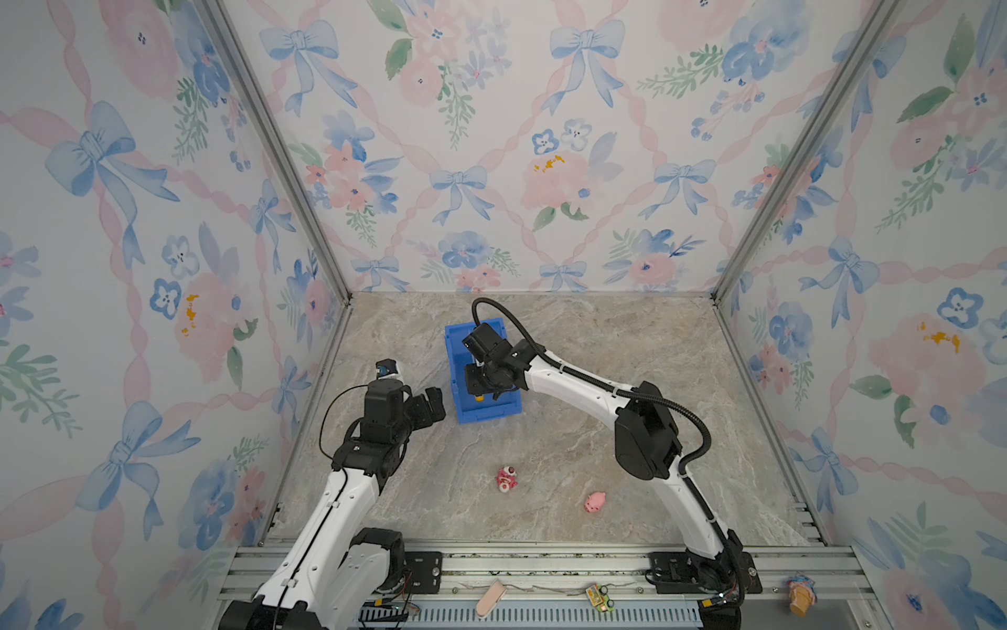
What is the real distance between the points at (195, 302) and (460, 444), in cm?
58.0
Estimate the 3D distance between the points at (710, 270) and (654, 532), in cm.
78.3
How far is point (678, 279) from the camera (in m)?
1.225
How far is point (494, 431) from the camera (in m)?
0.942
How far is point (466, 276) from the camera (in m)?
1.213
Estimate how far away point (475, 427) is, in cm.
95.0
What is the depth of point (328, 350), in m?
1.154
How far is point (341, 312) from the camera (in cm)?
124.6
